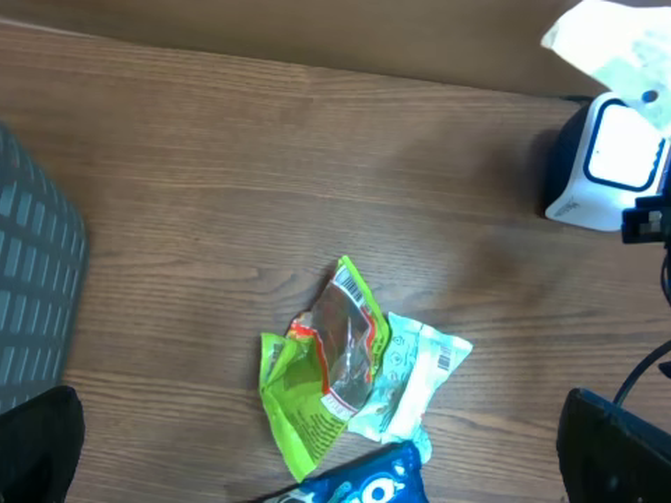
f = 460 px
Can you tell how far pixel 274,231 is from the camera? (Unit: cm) 49.3 cm
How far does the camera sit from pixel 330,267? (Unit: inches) 19.2 in
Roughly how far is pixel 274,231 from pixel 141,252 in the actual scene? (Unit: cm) 14.3 cm
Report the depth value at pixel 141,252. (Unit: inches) 18.6 in
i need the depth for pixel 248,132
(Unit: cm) 51.9 cm
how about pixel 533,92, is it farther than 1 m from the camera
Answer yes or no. No
